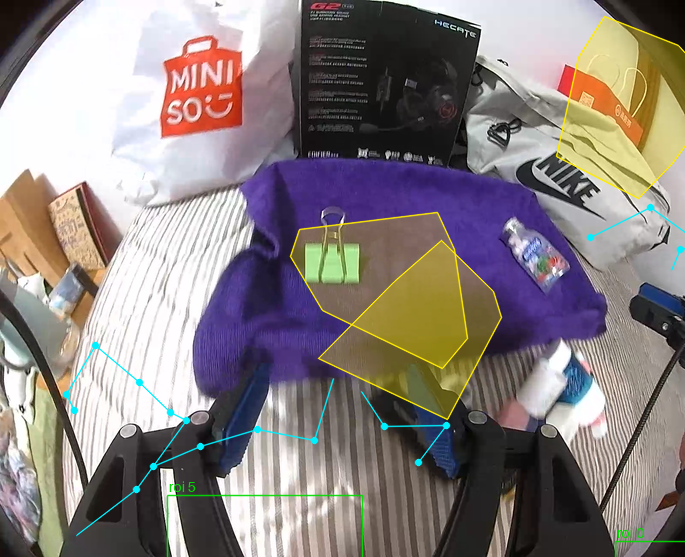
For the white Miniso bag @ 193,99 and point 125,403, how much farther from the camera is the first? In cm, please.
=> The white Miniso bag @ 193,99 is more remote from the camera than point 125,403 by 2.3 cm.
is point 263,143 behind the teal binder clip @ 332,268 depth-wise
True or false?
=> True.
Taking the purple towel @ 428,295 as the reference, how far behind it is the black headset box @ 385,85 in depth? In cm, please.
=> Behind the purple towel @ 428,295, at a greater camera distance, sits the black headset box @ 385,85, by 3.0 cm.
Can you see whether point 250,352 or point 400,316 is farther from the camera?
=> Between point 250,352 and point 400,316, the more distant from the lens is point 400,316.
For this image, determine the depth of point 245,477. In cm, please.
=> The camera sees point 245,477 at a depth of 12.5 cm.
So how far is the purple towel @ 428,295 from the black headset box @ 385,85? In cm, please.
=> Between the purple towel @ 428,295 and the black headset box @ 385,85, the distance is 24.7 cm.
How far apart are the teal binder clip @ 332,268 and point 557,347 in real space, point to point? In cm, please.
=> Point 557,347 lies at a distance from the teal binder clip @ 332,268 of about 18.8 cm.
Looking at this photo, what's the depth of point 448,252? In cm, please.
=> Looking through the camera, point 448,252 is about 22.8 cm away.
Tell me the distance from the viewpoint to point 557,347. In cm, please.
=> The camera sees point 557,347 at a depth of 14.5 cm.
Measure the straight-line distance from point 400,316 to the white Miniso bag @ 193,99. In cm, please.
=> distance from point 400,316 to the white Miniso bag @ 193,99 is roughly 26.6 cm
